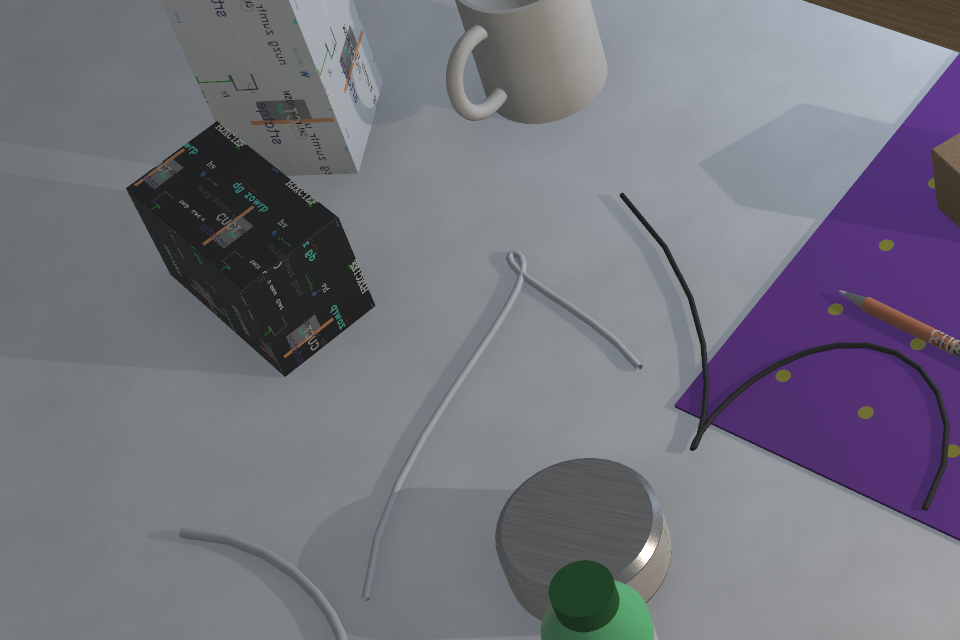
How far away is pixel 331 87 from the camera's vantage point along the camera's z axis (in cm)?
131.0

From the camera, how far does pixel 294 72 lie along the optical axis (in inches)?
50.86

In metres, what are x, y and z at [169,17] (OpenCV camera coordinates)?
(-0.177, -0.173, 1.274)

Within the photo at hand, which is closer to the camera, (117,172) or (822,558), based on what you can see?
(822,558)

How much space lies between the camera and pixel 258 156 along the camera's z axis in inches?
49.92

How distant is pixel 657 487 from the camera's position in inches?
45.40

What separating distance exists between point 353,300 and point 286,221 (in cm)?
6.6

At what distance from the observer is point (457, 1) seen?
1298 millimetres

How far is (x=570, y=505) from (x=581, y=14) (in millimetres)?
331

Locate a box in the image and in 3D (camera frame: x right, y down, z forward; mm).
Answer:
(252, 247), at (-125, -40, 1223)

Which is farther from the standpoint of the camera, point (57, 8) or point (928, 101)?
point (57, 8)

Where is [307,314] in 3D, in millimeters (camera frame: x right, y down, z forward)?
(-96, -3, 1246)

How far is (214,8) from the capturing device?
1262mm

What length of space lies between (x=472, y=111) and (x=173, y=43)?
0.262 m

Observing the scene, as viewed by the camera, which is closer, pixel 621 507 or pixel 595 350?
pixel 621 507

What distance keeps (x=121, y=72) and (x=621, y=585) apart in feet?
1.988

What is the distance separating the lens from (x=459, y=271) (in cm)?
128.2

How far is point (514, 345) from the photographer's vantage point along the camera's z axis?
1.237 meters
